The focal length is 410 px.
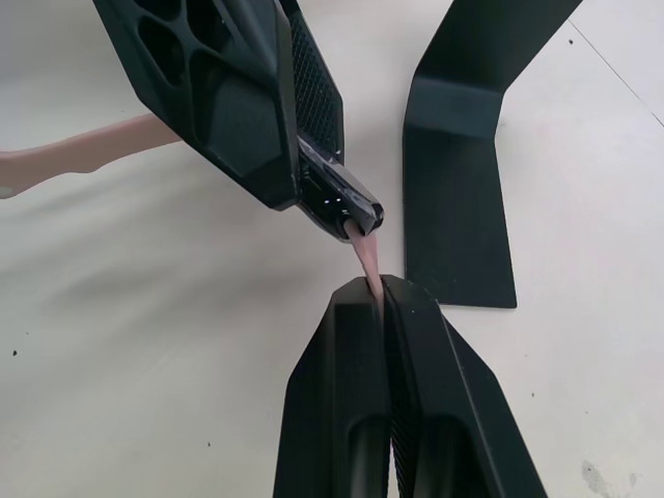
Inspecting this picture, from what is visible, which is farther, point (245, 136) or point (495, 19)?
point (495, 19)

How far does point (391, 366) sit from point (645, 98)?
1.004 ft

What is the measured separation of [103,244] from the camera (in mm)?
165

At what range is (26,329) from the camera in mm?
150

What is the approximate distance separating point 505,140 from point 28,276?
0.24 m

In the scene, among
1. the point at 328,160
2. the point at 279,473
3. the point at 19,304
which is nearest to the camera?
the point at 279,473

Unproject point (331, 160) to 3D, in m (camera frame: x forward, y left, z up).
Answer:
(0.092, 0.000, 0.020)

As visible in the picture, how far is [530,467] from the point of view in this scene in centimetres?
5.4

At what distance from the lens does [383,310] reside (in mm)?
81

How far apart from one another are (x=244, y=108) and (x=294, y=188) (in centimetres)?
1.6

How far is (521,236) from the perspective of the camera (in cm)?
20.6

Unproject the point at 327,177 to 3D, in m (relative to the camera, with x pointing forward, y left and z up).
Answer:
(0.088, 0.001, 0.015)

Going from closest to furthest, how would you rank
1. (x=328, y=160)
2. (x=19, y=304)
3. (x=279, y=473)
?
(x=279, y=473) < (x=328, y=160) < (x=19, y=304)

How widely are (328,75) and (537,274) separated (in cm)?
15.2

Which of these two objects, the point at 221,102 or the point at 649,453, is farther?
the point at 649,453

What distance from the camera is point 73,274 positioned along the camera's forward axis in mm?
160

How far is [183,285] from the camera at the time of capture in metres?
0.16

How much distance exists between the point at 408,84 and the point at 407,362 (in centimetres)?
20.4

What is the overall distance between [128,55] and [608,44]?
33.2 cm

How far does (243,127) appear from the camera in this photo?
66mm

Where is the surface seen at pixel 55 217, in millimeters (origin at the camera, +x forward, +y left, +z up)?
(166, 114, 13)

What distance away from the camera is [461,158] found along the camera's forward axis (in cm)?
21.6

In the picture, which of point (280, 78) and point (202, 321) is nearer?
point (280, 78)
